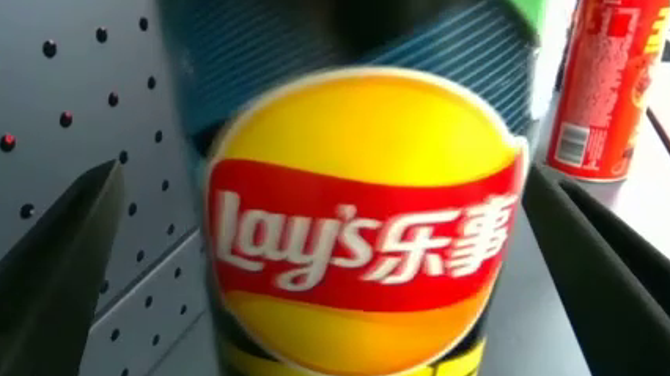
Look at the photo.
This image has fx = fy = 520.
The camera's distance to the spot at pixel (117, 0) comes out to 200 millimeters.
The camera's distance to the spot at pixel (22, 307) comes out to 75 millimeters.
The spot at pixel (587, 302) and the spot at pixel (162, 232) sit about 201 millimeters from each other.
